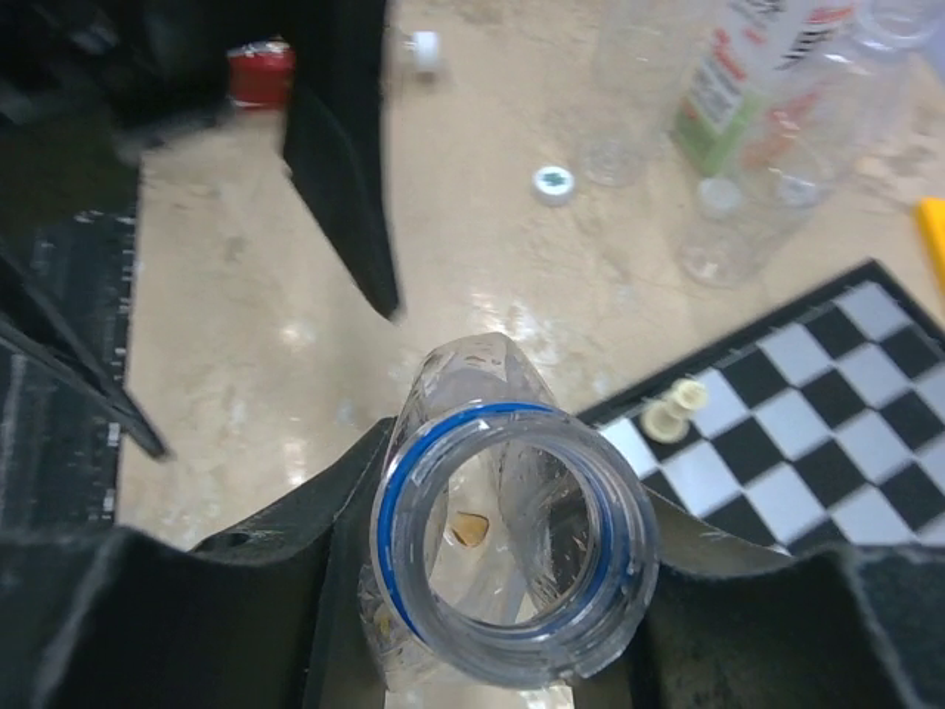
Query: Seen from the wrist camera, is moving the black-and-silver chessboard at column 815, row 443 toward the white cap at column 552, row 183 a move to the right or to the left?
Result: Left.
Query: Is the black-and-silver chessboard at column 815, row 443 located up or down from the white cap at column 552, row 183, as seen in the picture?
Result: Down.
Query: Is the white cap at column 552, row 183 too wide to go between the gripper's fingers at their full opening of 6.5cm? True or false?
Result: False.
